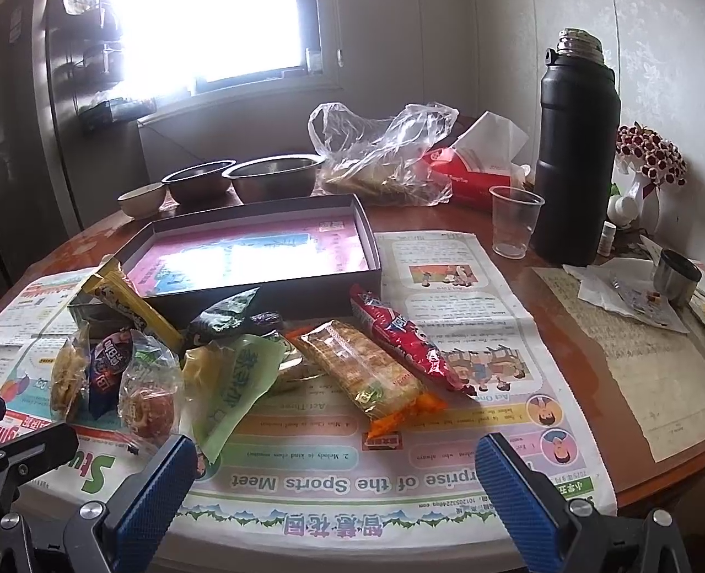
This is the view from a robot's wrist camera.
The z-distance from the camera to point (522, 208) is 33.5 cm.
Looking at point (378, 182) and point (390, 450), what sits nearer the lens is point (390, 450).
Point (589, 469) is at a depth of 14.3 cm.
